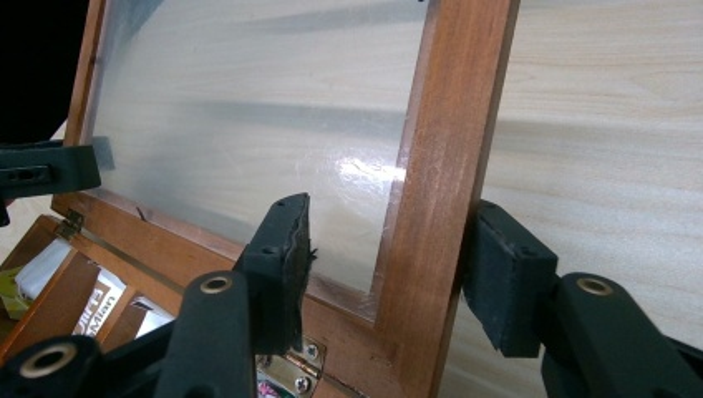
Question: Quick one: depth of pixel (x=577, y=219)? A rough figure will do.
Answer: Close to 14 cm.

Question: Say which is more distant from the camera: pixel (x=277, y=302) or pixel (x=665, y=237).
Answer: pixel (x=665, y=237)

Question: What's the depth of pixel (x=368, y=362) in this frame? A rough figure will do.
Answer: Roughly 8 cm from the viewpoint.

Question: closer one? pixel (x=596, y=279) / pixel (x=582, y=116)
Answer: Pixel (x=596, y=279) is closest.

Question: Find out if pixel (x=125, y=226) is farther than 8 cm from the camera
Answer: yep

